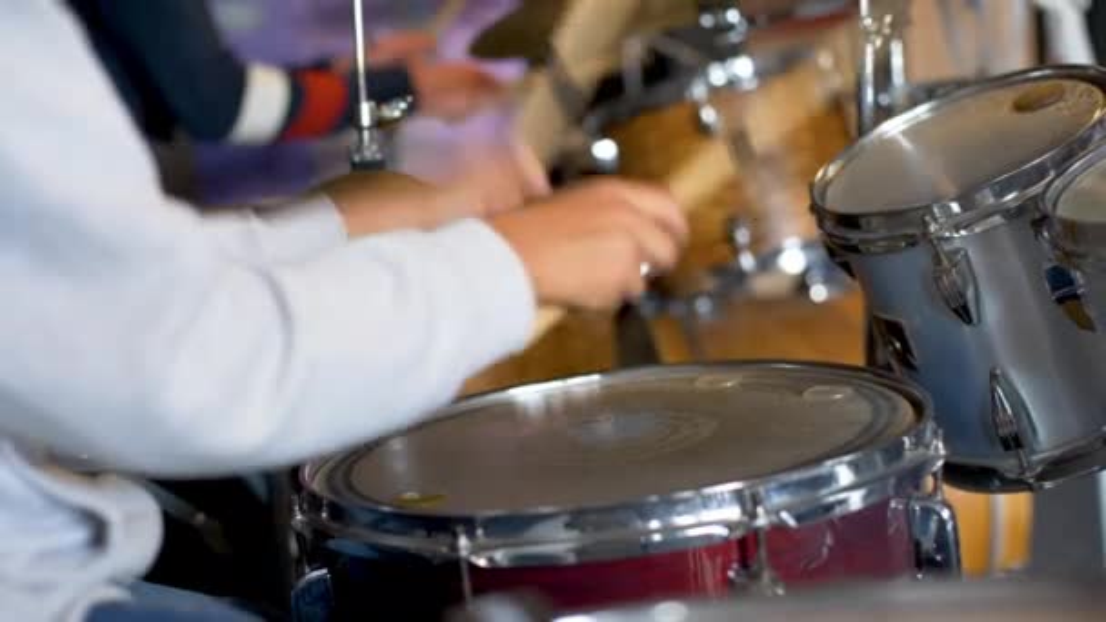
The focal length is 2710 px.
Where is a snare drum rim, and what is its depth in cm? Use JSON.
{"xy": [643, 513], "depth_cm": 144.7}
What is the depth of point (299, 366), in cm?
140.7
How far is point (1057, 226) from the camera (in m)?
1.629
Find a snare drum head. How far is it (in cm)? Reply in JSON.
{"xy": [619, 441], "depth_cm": 160.6}
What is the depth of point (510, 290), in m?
1.476
